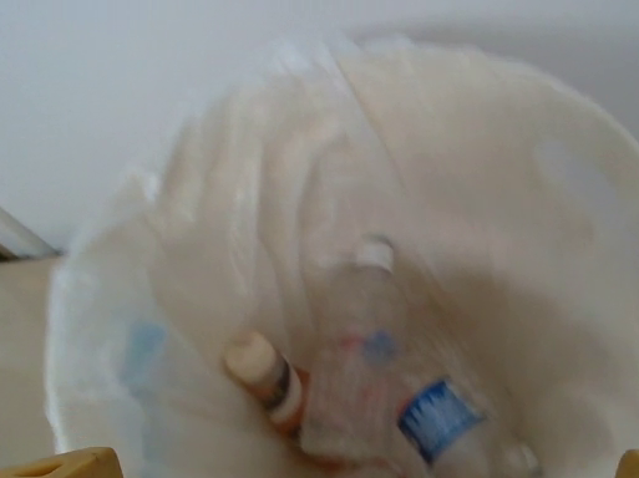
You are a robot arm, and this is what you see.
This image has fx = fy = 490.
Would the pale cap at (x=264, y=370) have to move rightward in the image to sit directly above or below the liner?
yes
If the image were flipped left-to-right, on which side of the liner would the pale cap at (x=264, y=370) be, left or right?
right
